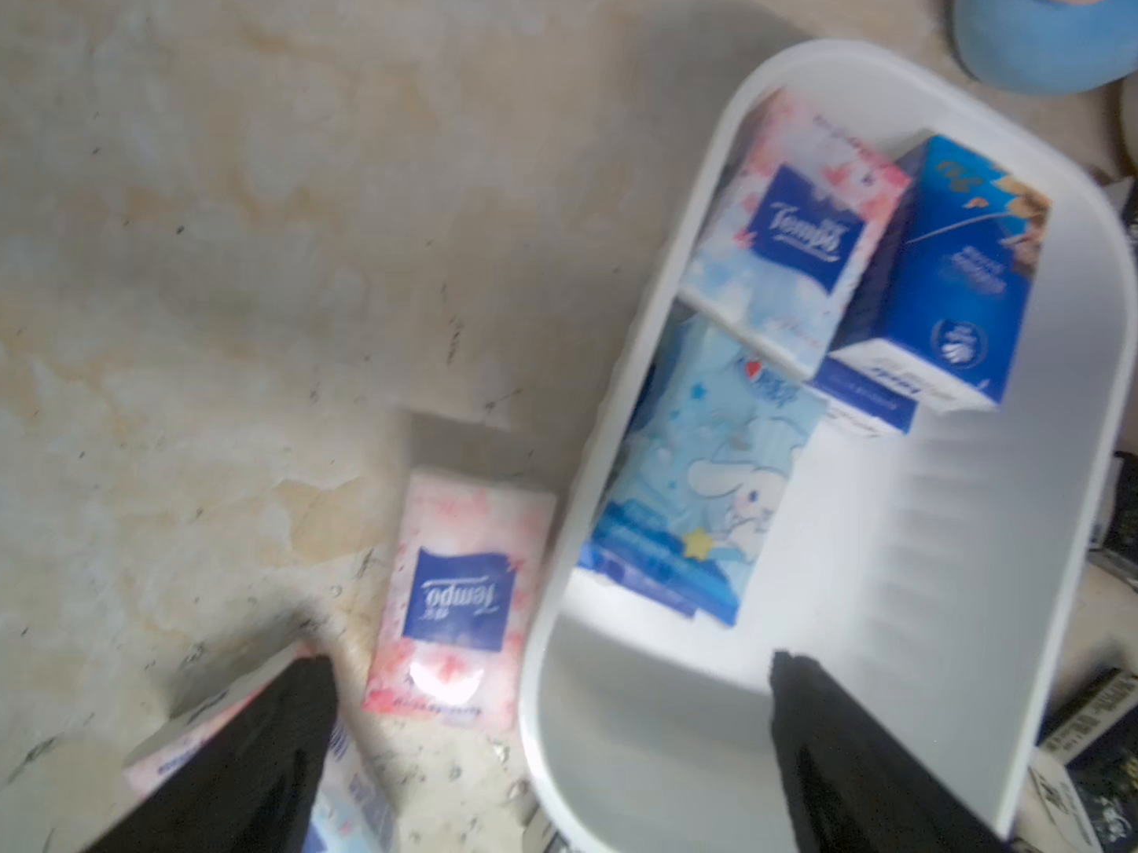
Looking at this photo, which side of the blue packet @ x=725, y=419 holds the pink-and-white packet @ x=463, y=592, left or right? left
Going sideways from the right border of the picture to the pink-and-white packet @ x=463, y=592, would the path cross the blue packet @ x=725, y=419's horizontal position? yes
